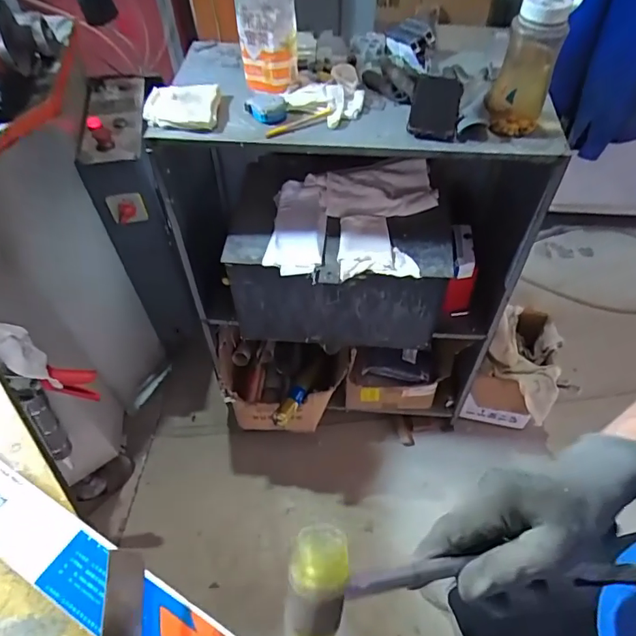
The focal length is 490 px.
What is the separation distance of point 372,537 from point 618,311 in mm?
1304

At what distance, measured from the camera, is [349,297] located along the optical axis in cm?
100.6

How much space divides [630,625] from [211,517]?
3.832 feet

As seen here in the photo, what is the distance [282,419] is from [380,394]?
0.992 ft

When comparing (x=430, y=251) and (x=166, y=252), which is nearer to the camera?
(x=430, y=251)

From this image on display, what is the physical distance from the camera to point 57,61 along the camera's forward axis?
1.10 m

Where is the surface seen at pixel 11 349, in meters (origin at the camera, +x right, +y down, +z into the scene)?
(-0.510, 0.055, 0.828)

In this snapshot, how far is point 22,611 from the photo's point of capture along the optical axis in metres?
0.39

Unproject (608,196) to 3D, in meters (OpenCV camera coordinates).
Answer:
(1.030, -0.428, 1.725)

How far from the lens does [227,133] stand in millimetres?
862

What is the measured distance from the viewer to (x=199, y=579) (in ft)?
3.92

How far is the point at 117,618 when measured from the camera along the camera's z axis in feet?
0.98

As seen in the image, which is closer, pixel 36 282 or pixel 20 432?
pixel 20 432

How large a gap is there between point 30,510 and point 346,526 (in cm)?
103.1

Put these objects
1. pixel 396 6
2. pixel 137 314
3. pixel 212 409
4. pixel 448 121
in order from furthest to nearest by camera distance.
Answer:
pixel 396 6 → pixel 212 409 → pixel 137 314 → pixel 448 121

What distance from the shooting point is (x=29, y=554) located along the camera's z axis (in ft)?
1.16

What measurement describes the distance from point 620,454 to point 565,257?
185.1 cm

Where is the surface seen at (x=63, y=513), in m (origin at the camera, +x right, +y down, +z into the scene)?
(-0.195, 0.150, 0.371)

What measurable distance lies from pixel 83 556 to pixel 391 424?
1218 millimetres

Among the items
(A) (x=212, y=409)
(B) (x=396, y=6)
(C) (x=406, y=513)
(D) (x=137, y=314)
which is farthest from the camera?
(B) (x=396, y=6)

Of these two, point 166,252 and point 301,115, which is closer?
point 301,115

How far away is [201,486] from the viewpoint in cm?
144.6

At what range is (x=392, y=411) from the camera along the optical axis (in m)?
1.47
